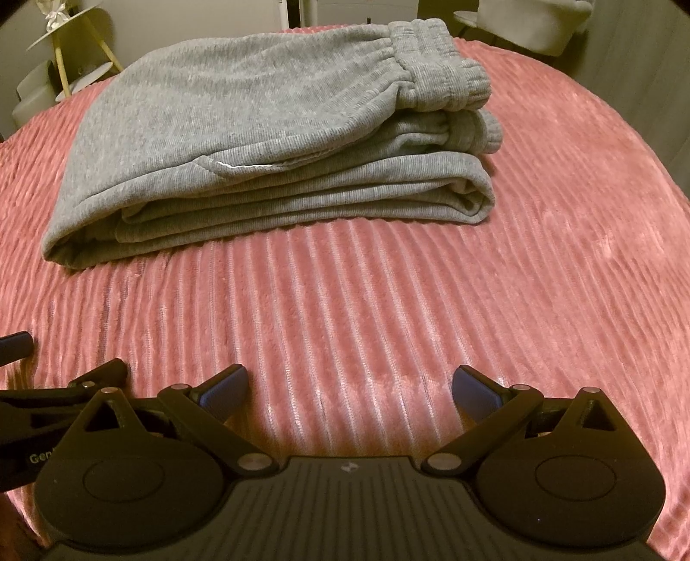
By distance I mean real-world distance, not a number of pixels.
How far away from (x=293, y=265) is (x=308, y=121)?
90 millimetres

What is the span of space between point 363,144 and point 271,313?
0.115m

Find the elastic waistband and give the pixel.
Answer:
(435, 64)

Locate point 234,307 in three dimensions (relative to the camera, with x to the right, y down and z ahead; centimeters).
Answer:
(-7.1, 0.8, 18.8)

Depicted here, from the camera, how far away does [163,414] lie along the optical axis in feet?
0.232

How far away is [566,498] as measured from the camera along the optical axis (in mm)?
38

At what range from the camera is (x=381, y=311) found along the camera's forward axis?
0.191 meters

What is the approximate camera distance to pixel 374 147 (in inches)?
7.23

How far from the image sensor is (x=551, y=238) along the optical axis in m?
0.229

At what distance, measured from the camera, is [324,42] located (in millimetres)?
231

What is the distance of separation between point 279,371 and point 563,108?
48.3 centimetres

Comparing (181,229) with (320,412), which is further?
(181,229)

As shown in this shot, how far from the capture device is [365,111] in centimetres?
16.0

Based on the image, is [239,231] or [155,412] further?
[239,231]

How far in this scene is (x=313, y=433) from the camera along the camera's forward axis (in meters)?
0.151

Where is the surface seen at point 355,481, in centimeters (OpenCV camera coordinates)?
(0.1, 3.4, 5.1)

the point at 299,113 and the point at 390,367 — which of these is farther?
the point at 299,113

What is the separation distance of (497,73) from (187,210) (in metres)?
0.437

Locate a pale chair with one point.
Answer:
(539,21)
